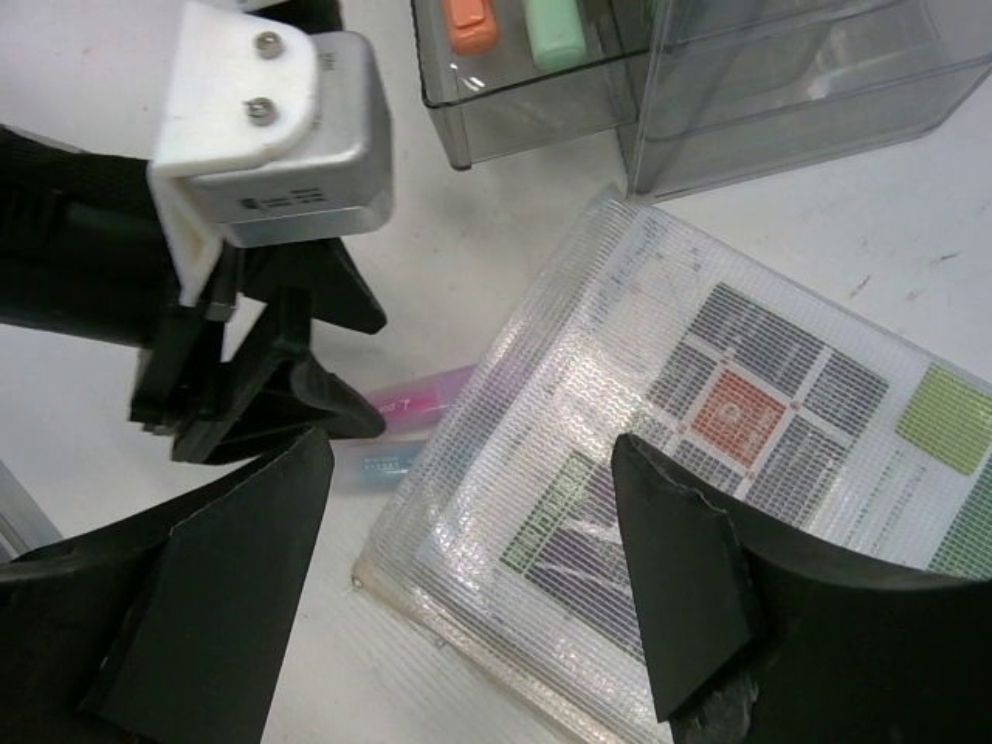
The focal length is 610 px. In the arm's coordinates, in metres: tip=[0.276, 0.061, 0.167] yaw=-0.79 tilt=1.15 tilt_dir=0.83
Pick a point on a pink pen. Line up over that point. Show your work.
Pink pen: pixel (411, 406)
Going straight down, the gripper lands at: (514, 491)
Error right in the picture ≈ -0.050 m
Error up in the picture ≈ 0.041 m
Picture right, in the arm's axes = (cos(yaw), sin(yaw)) = (cos(-0.79), sin(-0.79)) = (0.704, -0.710)
Picture up, in the arm's axes = (-sin(yaw), cos(yaw)) = (0.710, 0.704)
Move = error right × picture right + error up × picture up = -0.050 × (0.704, -0.710) + 0.041 × (0.710, 0.704) = (-0.006, 0.064) m
Goal = tip + move = (0.276, 0.061) + (-0.006, 0.064) = (0.270, 0.125) m
Distance to move = √((-0.006)² + 0.064²) = 0.064 m
Lined up to begin with (within 0.02 m)? 0.064 ≥ 0.02, so no
